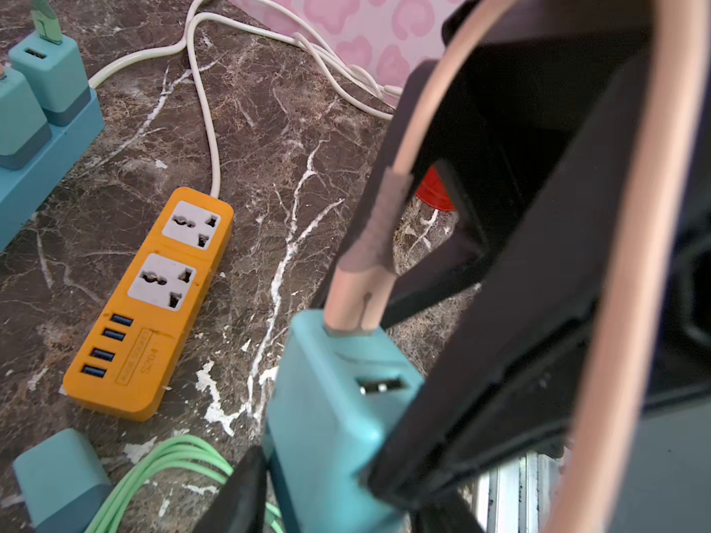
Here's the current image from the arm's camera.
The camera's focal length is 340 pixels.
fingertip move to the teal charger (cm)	0.3 to the left, then 2.9 up, then 1.6 back
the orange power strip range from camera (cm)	22.5
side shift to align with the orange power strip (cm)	12.6 to the left
